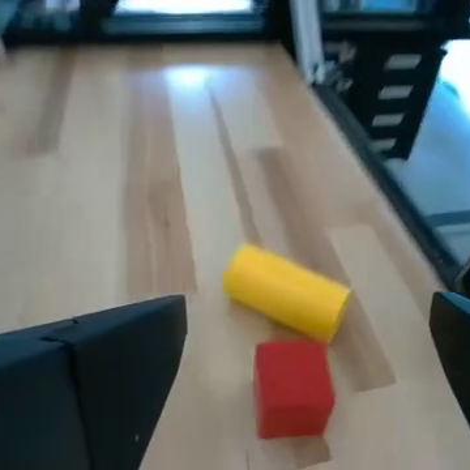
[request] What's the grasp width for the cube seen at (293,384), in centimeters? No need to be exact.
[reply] 3 cm
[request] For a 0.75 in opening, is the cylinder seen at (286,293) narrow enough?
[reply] No
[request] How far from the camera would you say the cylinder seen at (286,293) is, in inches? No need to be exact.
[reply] 8 in
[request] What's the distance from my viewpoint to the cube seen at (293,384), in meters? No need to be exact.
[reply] 0.17 m
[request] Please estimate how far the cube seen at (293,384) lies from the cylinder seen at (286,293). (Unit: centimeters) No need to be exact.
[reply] 5 cm
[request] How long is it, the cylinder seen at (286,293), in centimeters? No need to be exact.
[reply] 6 cm
